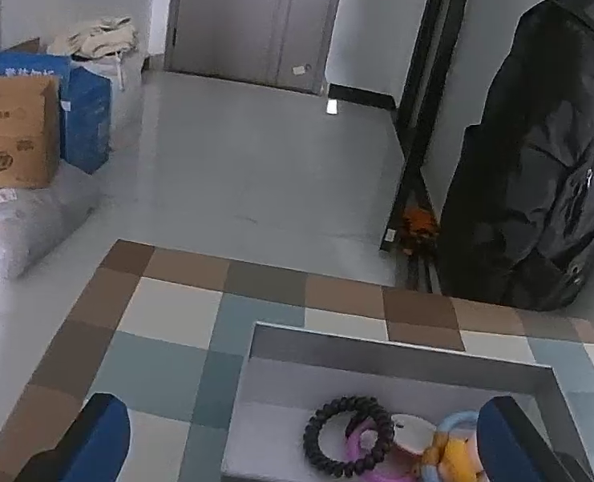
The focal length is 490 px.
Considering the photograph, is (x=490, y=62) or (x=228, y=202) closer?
(x=490, y=62)

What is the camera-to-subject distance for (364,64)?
95.75 inches

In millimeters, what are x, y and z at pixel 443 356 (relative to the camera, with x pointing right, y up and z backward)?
(82, -64, -262)

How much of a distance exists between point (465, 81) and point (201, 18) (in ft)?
5.295

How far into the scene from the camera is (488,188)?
596 millimetres

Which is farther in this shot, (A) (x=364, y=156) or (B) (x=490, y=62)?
(A) (x=364, y=156)

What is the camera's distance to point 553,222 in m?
0.528

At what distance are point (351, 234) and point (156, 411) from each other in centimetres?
114.3

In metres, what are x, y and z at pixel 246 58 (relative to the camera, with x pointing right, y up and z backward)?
(-0.263, 0.956, -2.459)

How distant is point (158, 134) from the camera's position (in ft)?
5.666

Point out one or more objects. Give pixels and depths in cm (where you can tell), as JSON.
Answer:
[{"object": "black backpack", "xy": [551, 152], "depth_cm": 49.9}, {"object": "pink ring", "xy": [385, 480]}, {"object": "grey open box", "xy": [385, 354], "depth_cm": 26.3}, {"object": "black bead bracelet", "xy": [349, 436]}, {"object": "light blue ring", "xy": [447, 426]}]

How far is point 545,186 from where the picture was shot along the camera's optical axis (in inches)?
20.44

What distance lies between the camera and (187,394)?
0.281 m

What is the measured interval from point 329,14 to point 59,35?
1411 millimetres

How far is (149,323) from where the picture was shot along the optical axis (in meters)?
0.326

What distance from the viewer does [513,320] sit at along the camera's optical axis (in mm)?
403

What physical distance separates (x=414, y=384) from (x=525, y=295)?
1.219 ft

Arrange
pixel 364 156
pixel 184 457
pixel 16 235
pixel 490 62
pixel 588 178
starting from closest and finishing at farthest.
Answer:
pixel 184 457
pixel 588 178
pixel 16 235
pixel 490 62
pixel 364 156
